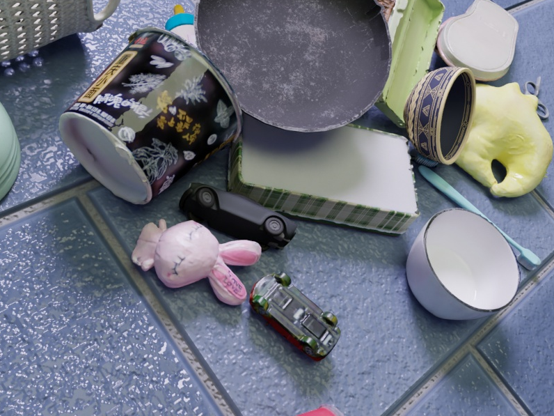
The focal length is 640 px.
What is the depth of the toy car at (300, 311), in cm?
57.8
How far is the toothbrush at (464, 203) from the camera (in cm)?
76.0
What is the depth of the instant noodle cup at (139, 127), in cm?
57.9
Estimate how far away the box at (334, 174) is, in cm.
68.3
